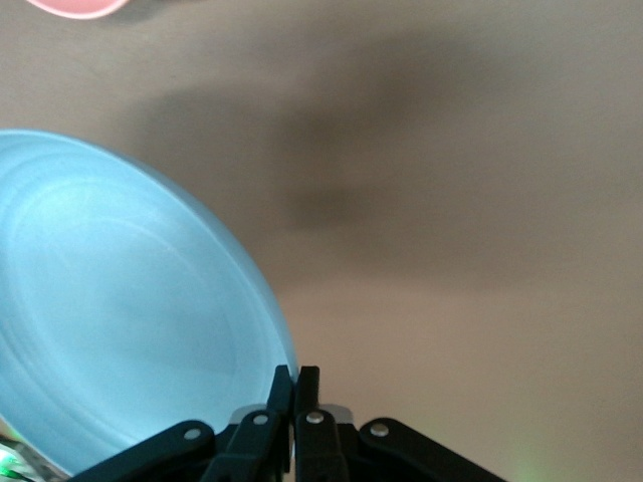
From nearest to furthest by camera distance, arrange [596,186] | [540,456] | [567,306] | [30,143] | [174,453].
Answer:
[174,453] < [30,143] < [596,186] < [567,306] < [540,456]

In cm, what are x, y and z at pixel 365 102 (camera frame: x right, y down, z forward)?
(2.9, -9.8, 27.3)

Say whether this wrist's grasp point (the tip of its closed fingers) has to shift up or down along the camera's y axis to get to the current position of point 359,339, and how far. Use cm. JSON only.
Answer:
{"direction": "down", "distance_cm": 4.0}

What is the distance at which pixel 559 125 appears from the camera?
0.254 metres

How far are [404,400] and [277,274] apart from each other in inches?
8.06

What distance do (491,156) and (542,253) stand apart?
0.094 m

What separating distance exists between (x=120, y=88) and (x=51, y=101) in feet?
0.241

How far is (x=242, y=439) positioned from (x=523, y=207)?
0.264 m

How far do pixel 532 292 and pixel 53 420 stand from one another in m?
0.351

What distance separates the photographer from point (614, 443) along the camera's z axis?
397 mm

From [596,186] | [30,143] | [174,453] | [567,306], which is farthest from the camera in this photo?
[567,306]

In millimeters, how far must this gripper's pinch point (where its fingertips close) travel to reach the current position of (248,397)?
46

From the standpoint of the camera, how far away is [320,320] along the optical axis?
0.395 m

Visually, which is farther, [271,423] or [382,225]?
[382,225]

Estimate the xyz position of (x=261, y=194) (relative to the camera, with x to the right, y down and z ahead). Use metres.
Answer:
(-0.053, -0.041, 0.333)

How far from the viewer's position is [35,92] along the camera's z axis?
32.6 cm

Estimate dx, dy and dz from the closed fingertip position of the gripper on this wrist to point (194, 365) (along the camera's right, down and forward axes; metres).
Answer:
(-0.058, 0.005, 0.041)

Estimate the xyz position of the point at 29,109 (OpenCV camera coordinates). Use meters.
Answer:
(-0.258, -0.116, 0.337)

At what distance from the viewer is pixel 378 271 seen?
34.8 cm

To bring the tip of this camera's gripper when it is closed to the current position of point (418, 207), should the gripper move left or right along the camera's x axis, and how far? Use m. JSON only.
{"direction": "right", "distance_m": 0.085}

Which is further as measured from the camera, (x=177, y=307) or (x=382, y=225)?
(x=382, y=225)

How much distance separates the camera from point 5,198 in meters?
0.173

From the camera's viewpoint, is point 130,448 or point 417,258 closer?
point 130,448

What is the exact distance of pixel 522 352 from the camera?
362 mm

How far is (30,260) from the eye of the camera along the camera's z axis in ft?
0.640

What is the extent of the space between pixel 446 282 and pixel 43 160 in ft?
0.962

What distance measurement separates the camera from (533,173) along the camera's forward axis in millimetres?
275
